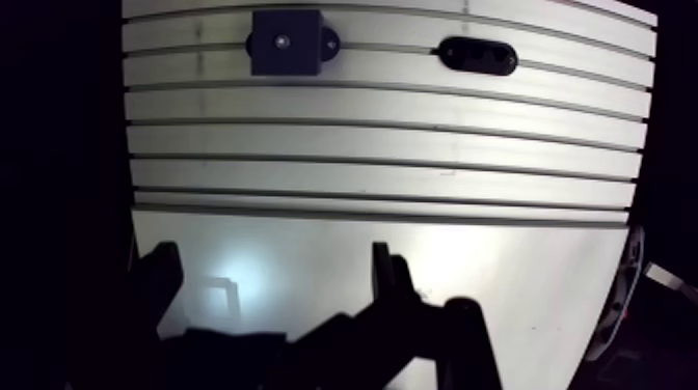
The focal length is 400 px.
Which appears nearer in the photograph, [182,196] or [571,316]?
[182,196]

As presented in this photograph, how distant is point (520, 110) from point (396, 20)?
0.675 ft

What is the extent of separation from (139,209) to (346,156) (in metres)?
0.320

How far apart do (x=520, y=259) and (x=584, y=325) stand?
0.218 m

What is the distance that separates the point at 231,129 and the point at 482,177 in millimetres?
348

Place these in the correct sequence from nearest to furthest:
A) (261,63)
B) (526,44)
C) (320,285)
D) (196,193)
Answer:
(261,63) → (526,44) → (196,193) → (320,285)

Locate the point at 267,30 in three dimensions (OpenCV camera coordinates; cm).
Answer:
(-8.5, -19.2, 40.0)

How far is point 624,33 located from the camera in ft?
1.446

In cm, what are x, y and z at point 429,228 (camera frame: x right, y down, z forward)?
(11.7, 3.2, 54.5)

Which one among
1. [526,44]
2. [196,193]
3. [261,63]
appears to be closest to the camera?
[261,63]

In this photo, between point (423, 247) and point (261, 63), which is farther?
point (423, 247)

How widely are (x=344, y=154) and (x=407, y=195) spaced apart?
4.06 inches

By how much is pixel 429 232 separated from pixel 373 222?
0.081 metres

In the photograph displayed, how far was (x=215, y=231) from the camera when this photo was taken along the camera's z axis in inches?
21.72

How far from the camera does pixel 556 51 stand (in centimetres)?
46.0

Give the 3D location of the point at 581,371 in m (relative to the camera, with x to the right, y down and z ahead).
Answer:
(1.388, 0.978, 1.890)

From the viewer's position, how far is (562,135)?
1.645 feet

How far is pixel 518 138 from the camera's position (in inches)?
20.02

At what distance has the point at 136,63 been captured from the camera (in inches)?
18.76

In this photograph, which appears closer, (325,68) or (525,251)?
(325,68)

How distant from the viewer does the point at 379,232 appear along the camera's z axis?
545 millimetres

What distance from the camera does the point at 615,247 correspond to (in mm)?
546

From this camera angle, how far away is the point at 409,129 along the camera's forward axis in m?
0.510
